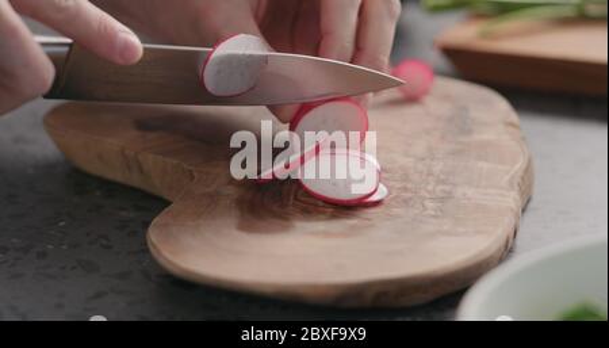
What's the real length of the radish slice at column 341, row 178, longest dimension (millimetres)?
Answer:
33
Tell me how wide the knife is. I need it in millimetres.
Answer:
24
